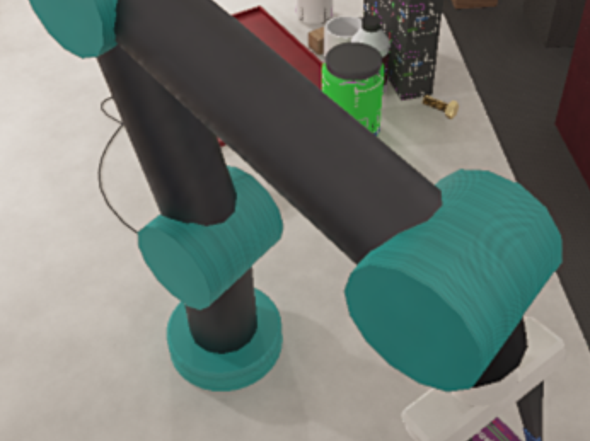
Point (x=391, y=60) and the jar @ (x=355, y=80) are 19 centimeters apart.
Point (x=261, y=46) and point (x=456, y=428) are 31 centimeters apart.
Point (x=118, y=17) and point (x=404, y=210) are 26 centimeters apart.
Point (x=336, y=89) and point (x=519, y=229) are 62 centimeters apart.
Subtracting the depth of point (x=519, y=229) from that of point (x=336, y=89) gives 58 centimeters.
Of the jar @ (x=355, y=80) and point (x=118, y=17), the one sitting further away is the jar @ (x=355, y=80).
